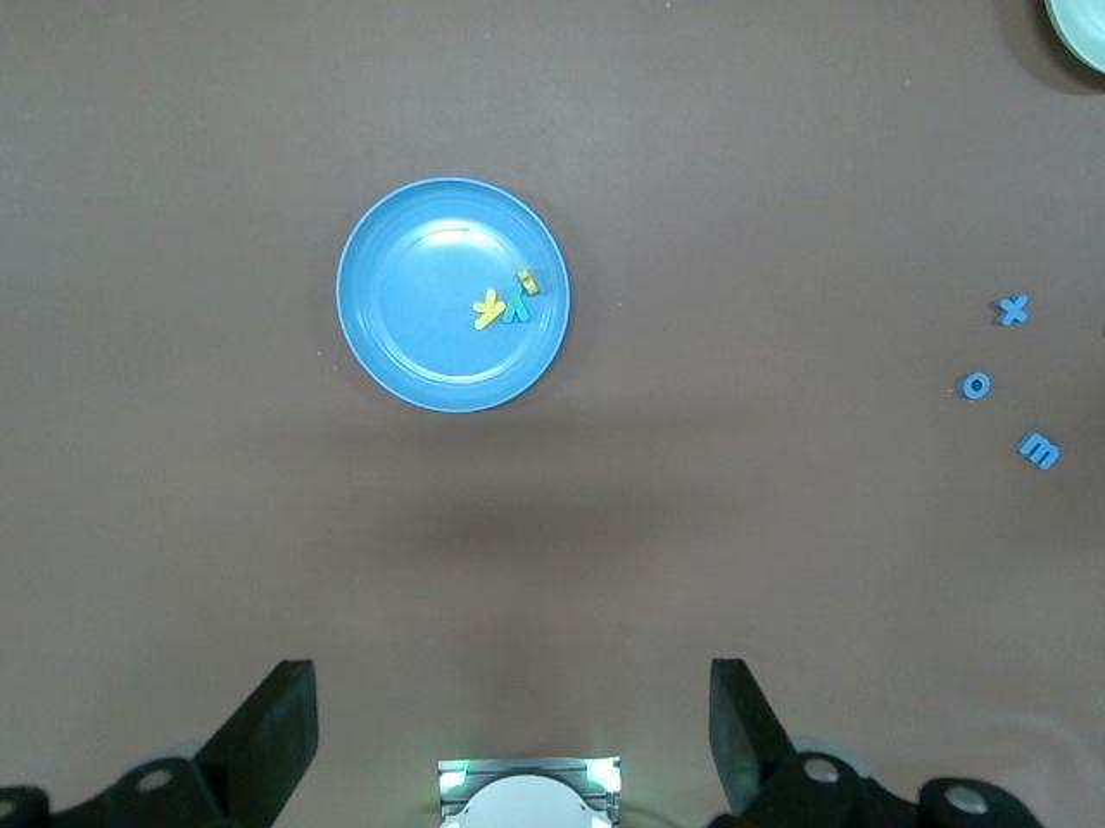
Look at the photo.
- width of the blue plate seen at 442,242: 198mm.
